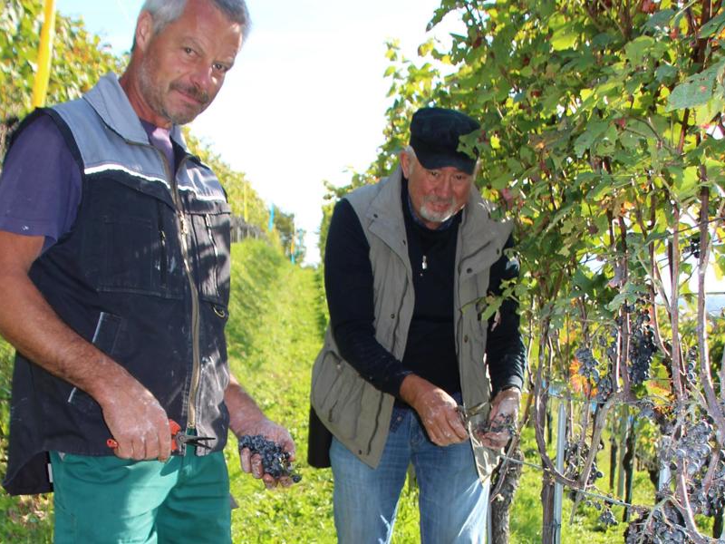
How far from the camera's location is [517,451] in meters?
2.95

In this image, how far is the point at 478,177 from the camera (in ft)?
10.1

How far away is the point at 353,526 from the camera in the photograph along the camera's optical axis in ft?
8.51

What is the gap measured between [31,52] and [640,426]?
5973 millimetres

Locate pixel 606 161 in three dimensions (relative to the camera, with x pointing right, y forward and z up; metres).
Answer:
(0.67, 2.18, 0.30)

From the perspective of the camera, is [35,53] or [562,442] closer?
[562,442]

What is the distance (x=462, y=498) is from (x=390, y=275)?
0.78 meters

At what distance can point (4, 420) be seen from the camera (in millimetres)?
4362

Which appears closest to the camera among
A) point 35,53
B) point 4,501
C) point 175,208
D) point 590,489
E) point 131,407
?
point 131,407

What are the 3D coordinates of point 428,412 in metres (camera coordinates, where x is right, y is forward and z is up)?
(0.20, 2.37, -0.42)

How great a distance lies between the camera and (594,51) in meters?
2.07

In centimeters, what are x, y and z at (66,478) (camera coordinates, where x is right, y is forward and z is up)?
(-67, 174, -47)

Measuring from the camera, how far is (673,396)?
2018mm

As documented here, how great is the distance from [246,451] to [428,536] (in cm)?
87

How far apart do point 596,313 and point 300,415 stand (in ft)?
20.2

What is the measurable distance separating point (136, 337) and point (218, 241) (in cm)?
45

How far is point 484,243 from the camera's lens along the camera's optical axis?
8.68 feet

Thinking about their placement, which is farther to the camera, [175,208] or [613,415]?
[613,415]

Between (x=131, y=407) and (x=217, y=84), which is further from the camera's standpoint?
(x=217, y=84)

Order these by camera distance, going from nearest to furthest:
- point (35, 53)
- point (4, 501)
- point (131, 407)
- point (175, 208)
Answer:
point (131, 407), point (175, 208), point (4, 501), point (35, 53)

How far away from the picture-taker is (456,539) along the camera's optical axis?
8.50 ft

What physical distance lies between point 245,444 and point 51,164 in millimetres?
918

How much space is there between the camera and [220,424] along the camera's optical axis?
6.72 feet
